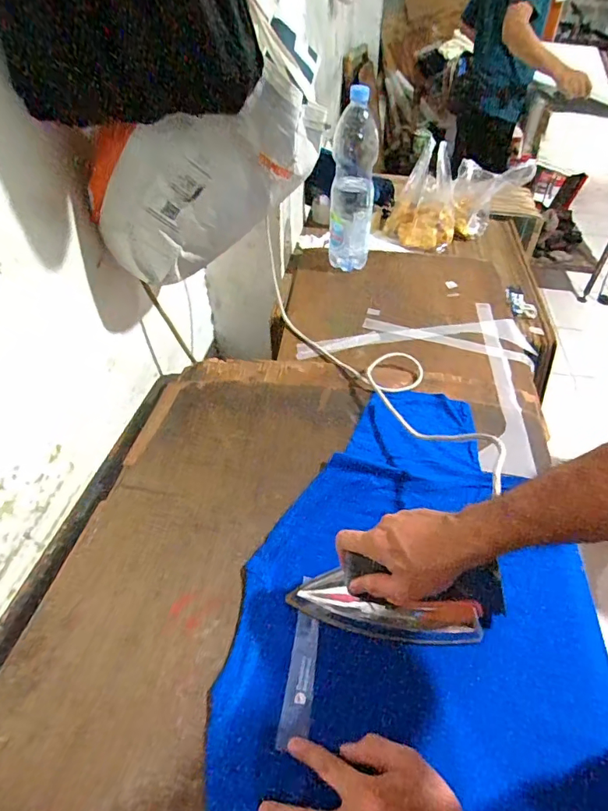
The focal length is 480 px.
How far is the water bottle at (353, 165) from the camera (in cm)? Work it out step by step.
Opposite edges: (359, 83), (350, 271)
Real size ≈ 38.5 cm
Apparent size = √((359 − 350)² + (271 − 83)²) = 188 px
Depth = focal length × real size / apparent size = 480 × 38.5 / 188 = 98.3 cm
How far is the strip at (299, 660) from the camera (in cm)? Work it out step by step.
Opposite edges: (296, 589), (283, 751)
Real size ≈ 17.0 cm
Apparent size = √((296 − 283)² + (751 − 589)²) = 163 px
Depth = focal length × real size / apparent size = 480 × 17.0 / 163 = 50.1 cm
